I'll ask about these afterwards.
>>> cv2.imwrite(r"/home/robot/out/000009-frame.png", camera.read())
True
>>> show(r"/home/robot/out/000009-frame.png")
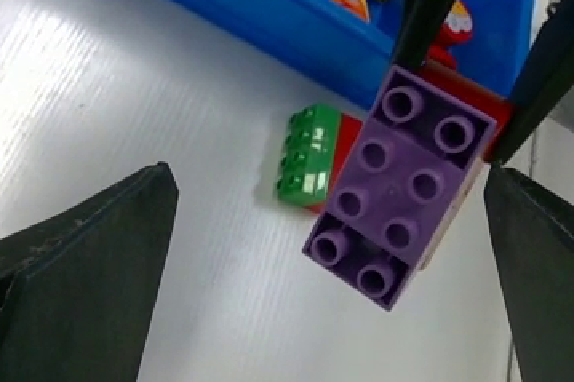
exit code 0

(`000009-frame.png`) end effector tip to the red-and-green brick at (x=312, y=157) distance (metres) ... 0.260
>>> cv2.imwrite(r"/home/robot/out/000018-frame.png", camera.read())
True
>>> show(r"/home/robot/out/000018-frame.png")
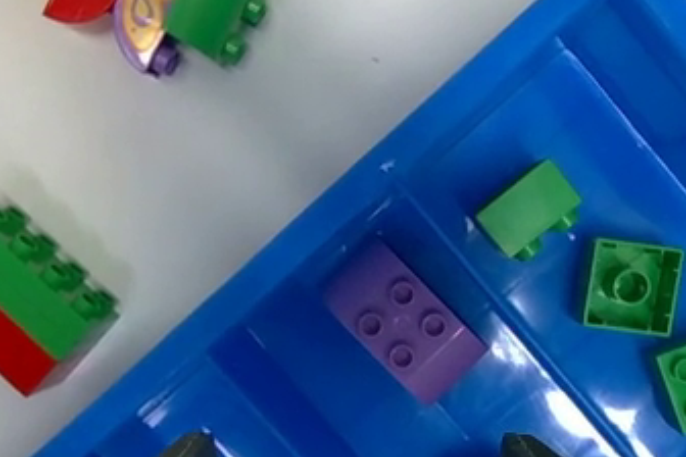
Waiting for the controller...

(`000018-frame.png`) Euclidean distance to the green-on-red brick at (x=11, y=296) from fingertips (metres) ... 0.197
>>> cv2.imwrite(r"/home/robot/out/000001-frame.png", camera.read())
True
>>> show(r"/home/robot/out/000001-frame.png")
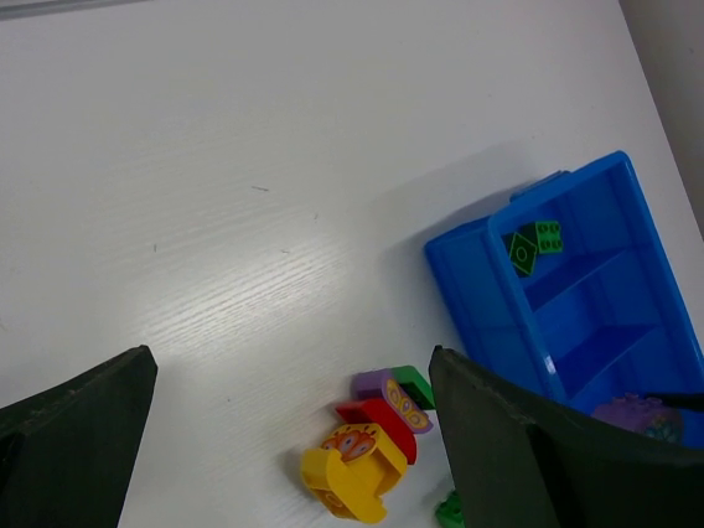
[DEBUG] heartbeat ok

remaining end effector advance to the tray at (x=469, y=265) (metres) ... 0.191
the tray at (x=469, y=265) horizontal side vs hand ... right
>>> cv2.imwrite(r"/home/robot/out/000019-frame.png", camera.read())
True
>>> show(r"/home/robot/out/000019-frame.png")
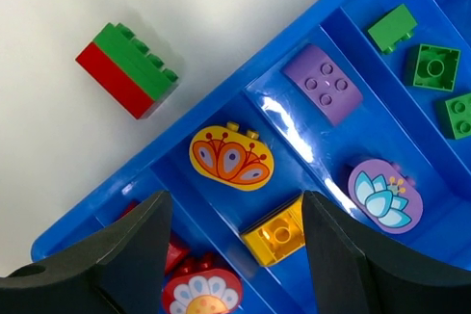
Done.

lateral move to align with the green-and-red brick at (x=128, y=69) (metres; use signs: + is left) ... 0.079
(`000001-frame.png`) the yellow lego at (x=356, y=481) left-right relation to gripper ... right
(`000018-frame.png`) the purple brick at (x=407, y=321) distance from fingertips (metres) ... 0.145
